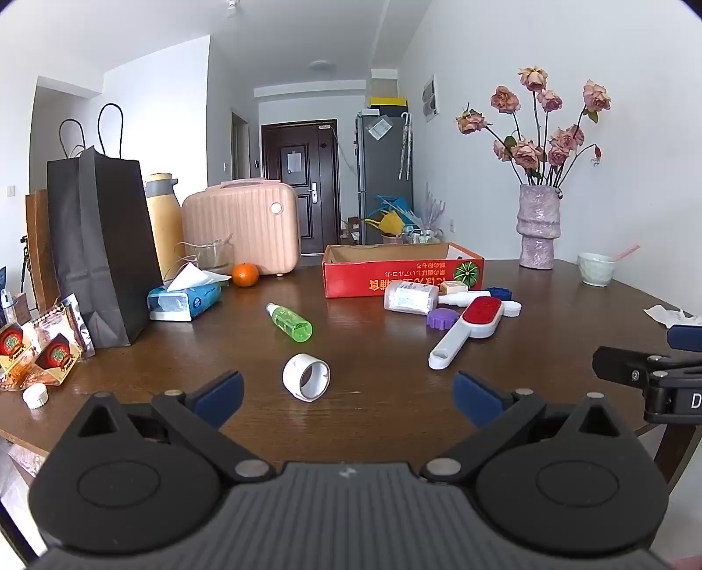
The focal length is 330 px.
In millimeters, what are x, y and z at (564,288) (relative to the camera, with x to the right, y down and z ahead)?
(508, -9, 658)

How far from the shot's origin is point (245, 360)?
416mm

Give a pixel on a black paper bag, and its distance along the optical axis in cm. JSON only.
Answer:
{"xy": [102, 250], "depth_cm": 39.7}

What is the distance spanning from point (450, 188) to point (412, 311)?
190.3cm

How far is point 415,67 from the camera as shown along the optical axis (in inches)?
101.50

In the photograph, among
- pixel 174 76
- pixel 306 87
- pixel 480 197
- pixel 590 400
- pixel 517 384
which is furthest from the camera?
pixel 306 87

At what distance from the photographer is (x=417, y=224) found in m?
2.645

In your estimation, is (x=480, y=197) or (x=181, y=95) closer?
(x=480, y=197)

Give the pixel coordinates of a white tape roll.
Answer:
(305, 376)

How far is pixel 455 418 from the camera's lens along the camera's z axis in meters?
0.287

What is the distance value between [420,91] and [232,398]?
10.446ft

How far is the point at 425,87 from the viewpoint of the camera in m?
2.401

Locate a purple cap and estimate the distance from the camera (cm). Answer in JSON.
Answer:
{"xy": [442, 318], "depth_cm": 48.8}

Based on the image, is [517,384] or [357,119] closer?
[517,384]

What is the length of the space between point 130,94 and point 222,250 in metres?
3.178

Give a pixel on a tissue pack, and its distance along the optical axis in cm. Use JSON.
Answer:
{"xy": [185, 299], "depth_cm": 53.6}

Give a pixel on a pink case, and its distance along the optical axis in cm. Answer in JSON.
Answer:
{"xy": [243, 226], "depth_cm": 78.2}

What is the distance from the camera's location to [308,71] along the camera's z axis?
3728 mm

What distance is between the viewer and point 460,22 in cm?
144.5

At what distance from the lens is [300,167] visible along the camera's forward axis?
4.785m

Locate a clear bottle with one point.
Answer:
(412, 297)

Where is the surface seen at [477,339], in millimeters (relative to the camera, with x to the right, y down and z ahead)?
(185, 68, 446)

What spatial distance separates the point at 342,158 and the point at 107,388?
493.7 cm
